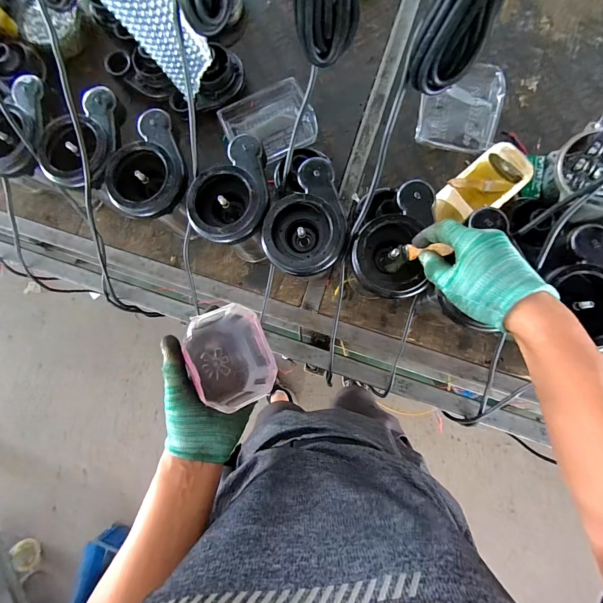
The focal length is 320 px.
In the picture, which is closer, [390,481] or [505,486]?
[390,481]

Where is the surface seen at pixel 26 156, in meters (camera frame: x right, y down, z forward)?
(-0.455, -0.239, 0.521)

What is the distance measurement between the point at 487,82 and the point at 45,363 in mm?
1978

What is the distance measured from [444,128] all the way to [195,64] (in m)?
0.481

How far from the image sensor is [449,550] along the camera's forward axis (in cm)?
23.4

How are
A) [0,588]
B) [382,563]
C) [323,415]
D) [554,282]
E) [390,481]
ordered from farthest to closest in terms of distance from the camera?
[0,588] > [323,415] > [554,282] > [390,481] > [382,563]

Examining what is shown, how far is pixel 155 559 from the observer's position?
315mm

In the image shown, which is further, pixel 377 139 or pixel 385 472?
pixel 377 139

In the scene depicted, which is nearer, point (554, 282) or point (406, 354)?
point (554, 282)

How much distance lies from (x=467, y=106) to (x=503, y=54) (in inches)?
5.18

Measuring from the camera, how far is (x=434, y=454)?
1.278m

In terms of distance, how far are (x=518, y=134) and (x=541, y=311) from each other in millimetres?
510

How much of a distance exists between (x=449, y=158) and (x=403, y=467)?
0.566 metres

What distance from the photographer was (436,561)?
0.220 metres

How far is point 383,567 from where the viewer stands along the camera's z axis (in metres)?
0.221

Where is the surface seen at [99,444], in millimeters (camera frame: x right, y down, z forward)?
(-934, 659, 1457)

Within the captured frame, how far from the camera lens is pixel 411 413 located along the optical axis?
129.4 cm

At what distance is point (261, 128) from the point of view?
2.190ft

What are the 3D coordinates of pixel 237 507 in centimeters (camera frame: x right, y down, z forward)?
(-6.2, 19.8, 30.2)

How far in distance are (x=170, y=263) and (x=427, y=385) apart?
0.565 metres

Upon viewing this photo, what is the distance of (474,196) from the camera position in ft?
1.990

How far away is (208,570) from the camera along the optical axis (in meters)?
0.238

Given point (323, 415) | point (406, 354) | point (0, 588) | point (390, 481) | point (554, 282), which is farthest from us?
point (0, 588)
